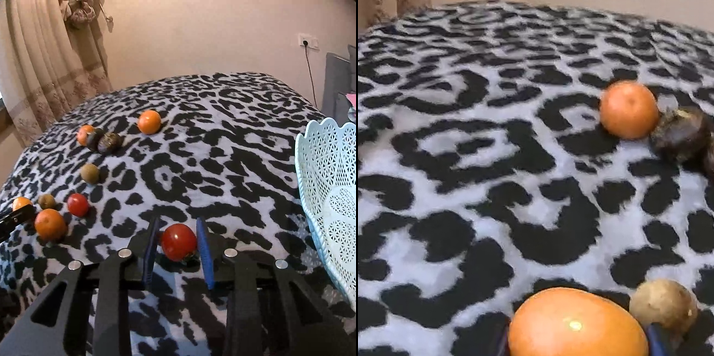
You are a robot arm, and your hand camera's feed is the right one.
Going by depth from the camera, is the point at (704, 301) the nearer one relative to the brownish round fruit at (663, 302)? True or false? false
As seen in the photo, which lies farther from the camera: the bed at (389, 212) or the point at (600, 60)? The point at (600, 60) is deeper.
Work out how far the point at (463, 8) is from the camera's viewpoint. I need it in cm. Estimated at 47.5 centimetres.
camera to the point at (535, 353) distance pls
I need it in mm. I'd estimate 95 millimetres.
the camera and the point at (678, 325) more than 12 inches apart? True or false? false
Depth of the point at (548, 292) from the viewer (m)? Approximately 0.110 metres.
